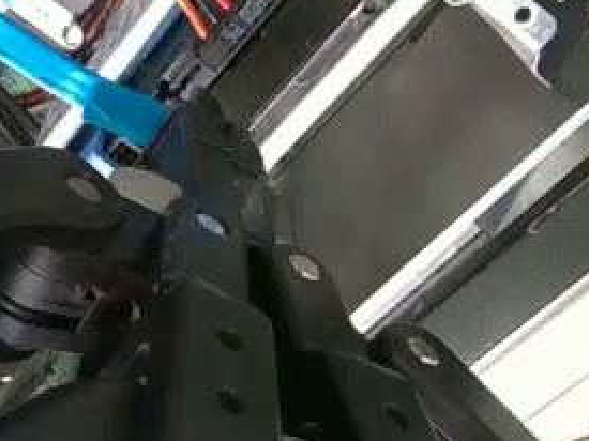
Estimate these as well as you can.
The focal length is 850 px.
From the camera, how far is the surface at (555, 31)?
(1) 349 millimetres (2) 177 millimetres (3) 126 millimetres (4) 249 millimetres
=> 2
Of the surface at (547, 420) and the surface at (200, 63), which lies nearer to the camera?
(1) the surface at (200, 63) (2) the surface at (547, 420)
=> 1
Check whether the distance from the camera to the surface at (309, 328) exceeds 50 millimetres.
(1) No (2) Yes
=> 2
